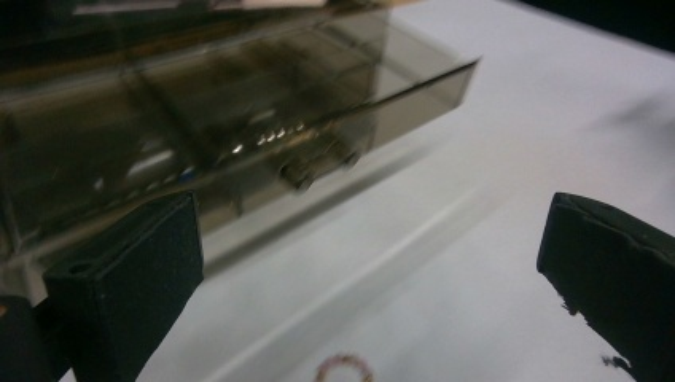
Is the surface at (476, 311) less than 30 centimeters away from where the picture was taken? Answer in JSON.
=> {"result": true}
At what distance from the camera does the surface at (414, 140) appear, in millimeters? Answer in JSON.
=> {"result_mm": 296}
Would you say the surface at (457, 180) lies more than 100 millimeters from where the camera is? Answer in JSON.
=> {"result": true}
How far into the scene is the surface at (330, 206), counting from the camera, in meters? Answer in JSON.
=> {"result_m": 0.239}
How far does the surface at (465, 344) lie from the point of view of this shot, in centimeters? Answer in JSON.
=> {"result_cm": 18.0}
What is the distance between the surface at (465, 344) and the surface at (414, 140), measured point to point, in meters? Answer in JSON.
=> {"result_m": 0.169}
